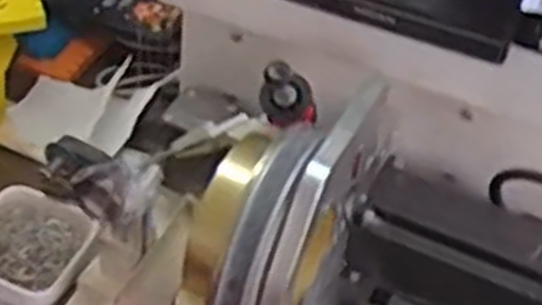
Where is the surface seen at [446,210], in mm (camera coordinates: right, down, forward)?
(98, 32, 564)

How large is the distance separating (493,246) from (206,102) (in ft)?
0.689

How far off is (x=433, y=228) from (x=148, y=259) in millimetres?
180

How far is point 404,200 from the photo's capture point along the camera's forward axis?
0.566 metres

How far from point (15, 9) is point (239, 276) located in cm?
34.8

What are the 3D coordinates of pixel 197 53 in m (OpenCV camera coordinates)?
(-0.050, -0.067, 0.646)

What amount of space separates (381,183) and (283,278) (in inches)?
5.24

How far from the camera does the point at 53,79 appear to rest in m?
0.783

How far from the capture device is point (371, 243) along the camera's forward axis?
0.566 metres

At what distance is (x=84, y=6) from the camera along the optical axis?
0.798 metres

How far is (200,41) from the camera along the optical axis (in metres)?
0.637

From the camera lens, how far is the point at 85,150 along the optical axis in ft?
1.844

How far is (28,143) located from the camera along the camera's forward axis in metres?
0.748

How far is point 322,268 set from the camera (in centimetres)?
54.0

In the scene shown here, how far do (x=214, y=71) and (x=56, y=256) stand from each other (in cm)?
16.8

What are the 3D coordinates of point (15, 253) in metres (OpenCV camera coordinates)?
(-0.173, 0.069, 0.632)

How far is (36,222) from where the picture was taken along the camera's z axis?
0.644 metres
